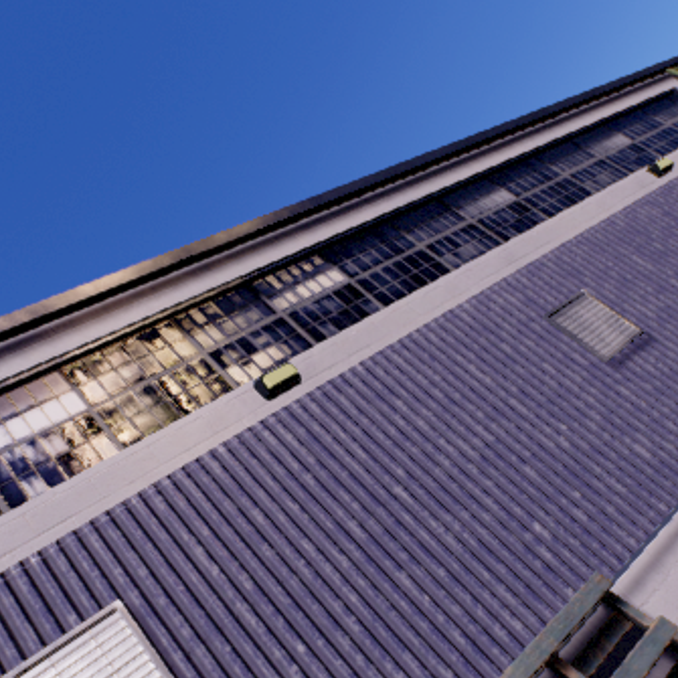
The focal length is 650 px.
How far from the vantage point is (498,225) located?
1054 cm

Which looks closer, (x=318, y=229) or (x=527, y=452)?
(x=527, y=452)

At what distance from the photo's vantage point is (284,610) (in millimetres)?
5420

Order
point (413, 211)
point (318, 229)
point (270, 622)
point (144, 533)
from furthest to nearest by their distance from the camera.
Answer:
point (413, 211) > point (318, 229) > point (144, 533) > point (270, 622)

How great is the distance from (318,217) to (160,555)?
5.64m

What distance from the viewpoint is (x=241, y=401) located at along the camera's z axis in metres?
6.97

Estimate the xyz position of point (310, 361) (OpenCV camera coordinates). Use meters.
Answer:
(-0.34, 0.28, 7.57)

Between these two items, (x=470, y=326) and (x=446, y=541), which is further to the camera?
(x=470, y=326)

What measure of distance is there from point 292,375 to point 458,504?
2.23 metres

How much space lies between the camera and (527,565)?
20.2ft

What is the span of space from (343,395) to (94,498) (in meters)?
2.87

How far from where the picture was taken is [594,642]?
18.4 feet

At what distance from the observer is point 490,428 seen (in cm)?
732

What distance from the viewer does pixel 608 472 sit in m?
7.15

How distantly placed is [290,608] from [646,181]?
10.2 metres

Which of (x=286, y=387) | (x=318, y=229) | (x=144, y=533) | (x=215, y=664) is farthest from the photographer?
(x=318, y=229)

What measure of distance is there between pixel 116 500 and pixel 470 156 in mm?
8587

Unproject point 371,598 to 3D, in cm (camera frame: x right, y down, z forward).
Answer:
(28, 233, 564)

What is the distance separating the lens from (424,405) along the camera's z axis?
7381 millimetres

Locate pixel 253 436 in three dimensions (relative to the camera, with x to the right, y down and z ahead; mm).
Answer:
(-898, 1033, 6673)

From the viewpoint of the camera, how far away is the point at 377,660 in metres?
5.25

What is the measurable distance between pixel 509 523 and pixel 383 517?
1.29 meters

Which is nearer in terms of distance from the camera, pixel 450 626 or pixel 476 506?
pixel 450 626
